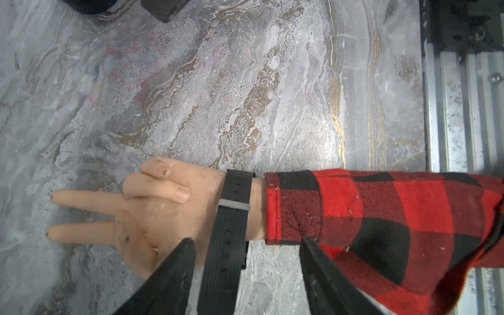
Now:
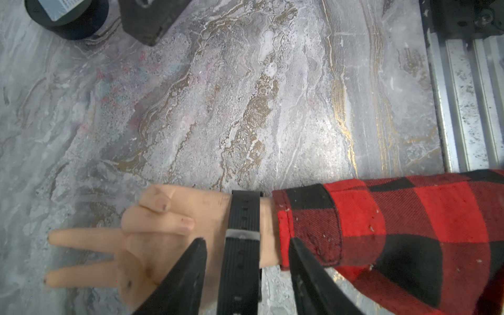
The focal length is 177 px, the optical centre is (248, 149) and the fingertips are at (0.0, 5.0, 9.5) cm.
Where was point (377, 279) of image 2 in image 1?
[352, 259]
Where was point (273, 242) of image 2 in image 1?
[260, 216]
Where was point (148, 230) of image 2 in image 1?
[147, 194]
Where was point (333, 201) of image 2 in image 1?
[319, 185]
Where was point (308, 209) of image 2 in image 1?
[295, 189]
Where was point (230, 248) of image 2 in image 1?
[221, 215]
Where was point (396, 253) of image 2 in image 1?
[370, 236]
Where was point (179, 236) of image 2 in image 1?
[175, 203]
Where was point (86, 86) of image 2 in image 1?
[96, 60]
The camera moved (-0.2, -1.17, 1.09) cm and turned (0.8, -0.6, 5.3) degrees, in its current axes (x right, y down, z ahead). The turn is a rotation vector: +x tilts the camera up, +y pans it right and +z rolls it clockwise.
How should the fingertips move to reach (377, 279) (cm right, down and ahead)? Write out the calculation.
In image 1: (352, 259)
Lens distortion: small
With the camera's turn undone = (352, 259) rotated by (-0.8, 0.6, -5.3) degrees = (365, 253)
Disparity in y = 253 − 279 = -26 px
Pixels from centre = 253 − 149 = 104 px
Depth = (focal length × move down − pixels from centre × move ahead) / disparity = (177 × (-1.17) − 104 × 1.09) / (-26) = (-207.09 − 113.36) / (-26) = -320.45 / (-26) = 12.3 cm
Right of the camera ≈ 9.1 cm
Down from the camera ≈ 8.5 cm
Offset = (right, down, depth) − fingertips = (9.1, 8.5, 12.3) − (0.0, 5.0, 9.5) = (9.1, 3.5, 2.8) cm
Is that point where the fingertips would close? no
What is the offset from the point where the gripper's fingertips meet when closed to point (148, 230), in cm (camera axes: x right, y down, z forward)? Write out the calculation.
In image 1: (147, 194)
Lens distortion: small, but non-square pixels can throw off triangulation
Depth by eye ≈ 12.8 cm
Right of the camera ≈ -7.2 cm
Down from the camera ≈ 5.5 cm
Offset = (right, down, depth) − fingertips = (-7.2, 5.5, 12.8) − (0.0, 5.0, 9.5) = (-7.2, 0.5, 3.3) cm
Is that point where the fingertips would close? no
